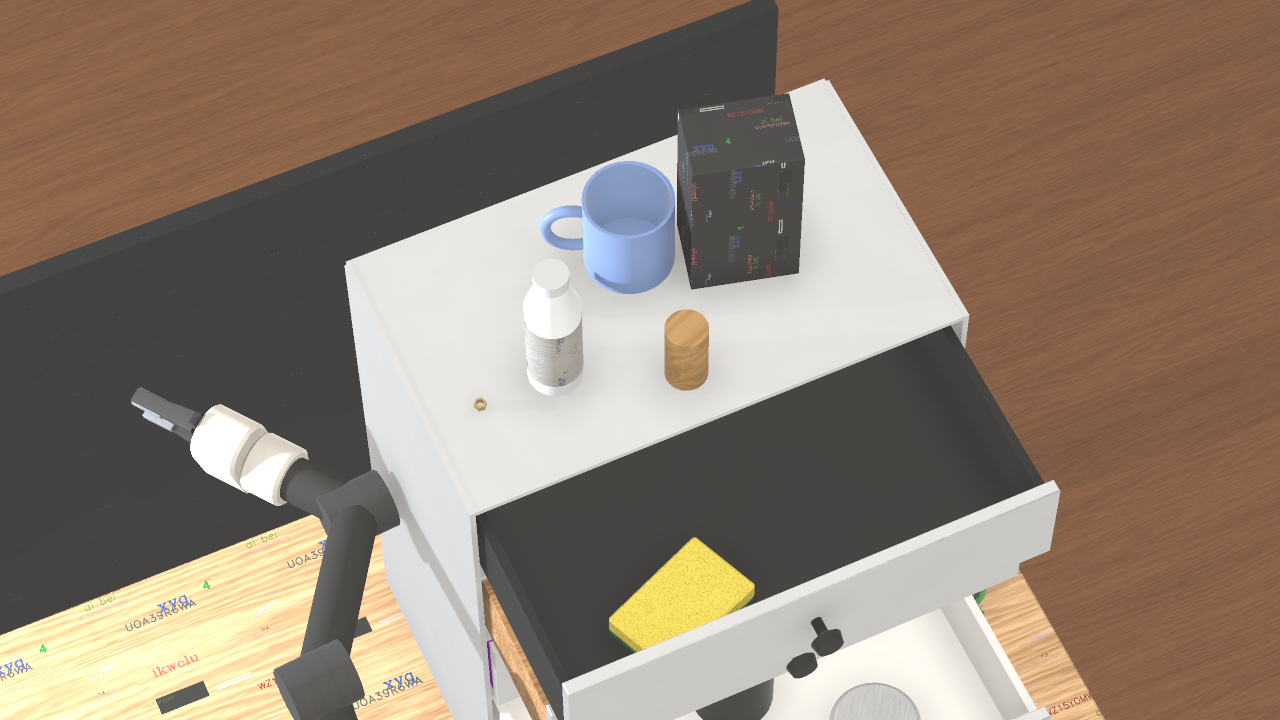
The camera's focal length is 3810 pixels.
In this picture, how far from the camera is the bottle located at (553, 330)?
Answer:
3.12 m.
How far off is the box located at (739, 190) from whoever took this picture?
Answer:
3.14 m.
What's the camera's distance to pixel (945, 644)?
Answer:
3.59 m.
